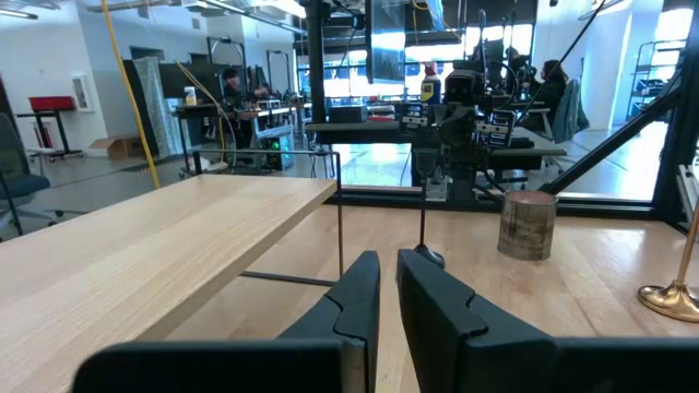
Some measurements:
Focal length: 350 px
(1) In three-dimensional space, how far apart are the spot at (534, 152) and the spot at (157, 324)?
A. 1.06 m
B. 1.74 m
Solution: A
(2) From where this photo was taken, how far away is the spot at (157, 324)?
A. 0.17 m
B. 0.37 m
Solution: A
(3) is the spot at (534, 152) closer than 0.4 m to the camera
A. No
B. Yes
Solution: A
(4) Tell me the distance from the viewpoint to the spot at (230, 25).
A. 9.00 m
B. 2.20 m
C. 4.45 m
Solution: C
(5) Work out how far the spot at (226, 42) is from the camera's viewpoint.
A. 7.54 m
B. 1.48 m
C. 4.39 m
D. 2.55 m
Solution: C
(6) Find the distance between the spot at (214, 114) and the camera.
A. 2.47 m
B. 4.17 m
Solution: B
